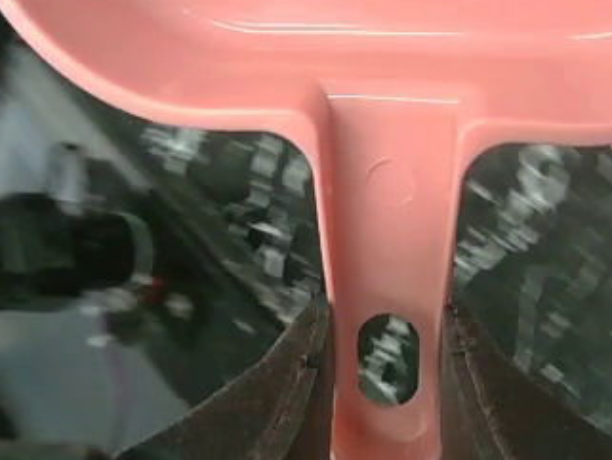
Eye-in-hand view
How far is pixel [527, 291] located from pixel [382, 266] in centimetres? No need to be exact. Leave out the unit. 28
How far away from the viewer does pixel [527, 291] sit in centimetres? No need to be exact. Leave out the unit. 40
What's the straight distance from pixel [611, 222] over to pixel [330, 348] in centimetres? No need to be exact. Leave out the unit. 28
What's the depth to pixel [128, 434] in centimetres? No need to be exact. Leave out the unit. 70
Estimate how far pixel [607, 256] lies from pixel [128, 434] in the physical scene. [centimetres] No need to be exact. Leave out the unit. 49
